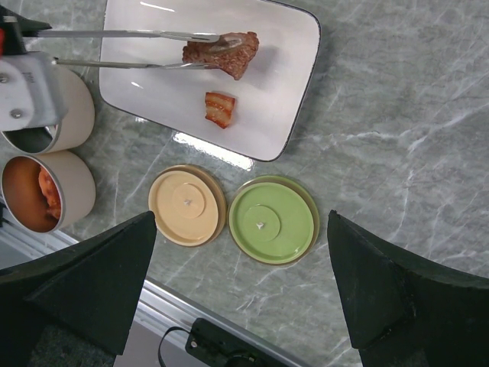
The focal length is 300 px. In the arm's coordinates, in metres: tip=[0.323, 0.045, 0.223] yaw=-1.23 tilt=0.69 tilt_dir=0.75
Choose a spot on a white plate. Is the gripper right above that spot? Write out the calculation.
White plate: at (166, 97)
Where the gripper would land: (306, 154)
Error right in the image ~ -0.169 m
Error up in the image ~ 0.064 m
Image right, in the arm's axes = (cos(yaw), sin(yaw)) = (cos(-1.23), sin(-1.23)) = (0.334, -0.942)
Image up, in the arm's axes = (-sin(yaw), cos(yaw)) = (0.942, 0.334)
Move = error right * image right + error up * image up = -0.169 * (0.334, -0.942) + 0.064 * (0.942, 0.334) = (0.004, 0.181) m
New position = tip + move = (0.323, 0.045) + (0.004, 0.181) = (0.327, 0.226) m
Length of the move = sqrt(0.004**2 + 0.181**2) = 0.181 m
Lined up (within 0.02 m)? 0.181 >= 0.02, so no
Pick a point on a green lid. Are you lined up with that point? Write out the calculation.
Green lid: at (270, 218)
Where the gripper would land: (306, 154)
Error right in the image ~ -0.037 m
Error up in the image ~ -0.078 m
Image right, in the arm's axes = (cos(yaw), sin(yaw)) = (cos(-1.23), sin(-1.23)) = (0.334, -0.942)
Image up, in the arm's axes = (-sin(yaw), cos(yaw)) = (0.942, 0.334)
Move = error right * image right + error up * image up = -0.037 * (0.334, -0.942) + (-0.078) * (0.942, 0.334) = (-0.086, 0.009) m
New position = tip + move = (0.323, 0.045) + (-0.086, 0.009) = (0.237, 0.054) m
Length of the move = sqrt((-0.086)**2 + 0.009**2) = 0.086 m
Lined up (within 0.02 m)? 0.086 >= 0.02, so no
